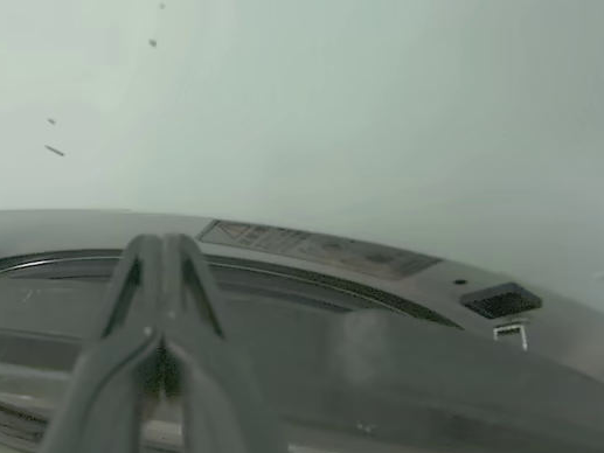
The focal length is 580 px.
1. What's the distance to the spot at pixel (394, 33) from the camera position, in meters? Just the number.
0.125
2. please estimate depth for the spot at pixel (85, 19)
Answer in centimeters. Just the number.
11.9
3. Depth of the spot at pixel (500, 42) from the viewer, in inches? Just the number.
5.0
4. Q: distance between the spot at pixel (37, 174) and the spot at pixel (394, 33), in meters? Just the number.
0.105
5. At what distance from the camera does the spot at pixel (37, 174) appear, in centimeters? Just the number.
16.1
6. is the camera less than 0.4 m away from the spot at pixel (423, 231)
yes
